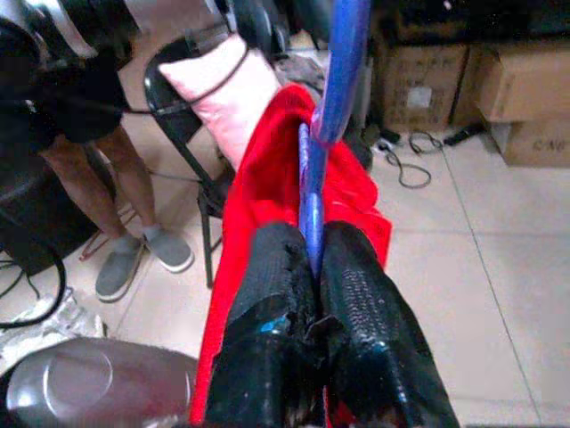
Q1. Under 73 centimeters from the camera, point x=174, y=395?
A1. yep

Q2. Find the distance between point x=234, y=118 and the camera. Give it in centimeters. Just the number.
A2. 77.4

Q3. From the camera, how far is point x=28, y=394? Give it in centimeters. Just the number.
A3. 26.7

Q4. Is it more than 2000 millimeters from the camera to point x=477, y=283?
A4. nope

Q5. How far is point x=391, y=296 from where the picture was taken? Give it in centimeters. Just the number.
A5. 6.4

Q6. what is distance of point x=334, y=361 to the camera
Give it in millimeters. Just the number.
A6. 59

